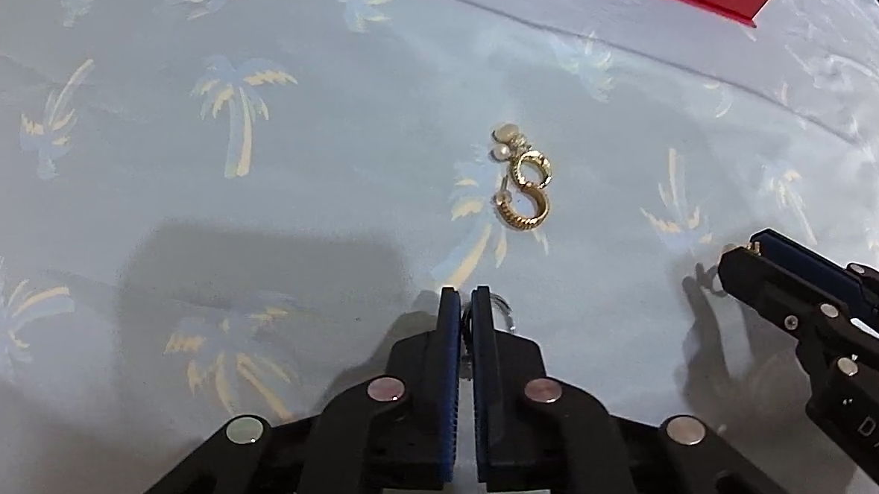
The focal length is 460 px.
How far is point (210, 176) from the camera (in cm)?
13.8
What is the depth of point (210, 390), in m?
0.105
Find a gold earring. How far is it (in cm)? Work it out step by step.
Pixel: (512, 149)
Edge pixels: (502, 178), (551, 175)
Span in the image = √((551 − 502)² + (178 − 175)²) = 49 px
Physical span ≈ 1.9 cm
Distance = focal length × physical span ÷ span in the image = 460 × 1.9 ÷ 49 = 17.8 cm
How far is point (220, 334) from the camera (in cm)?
11.4
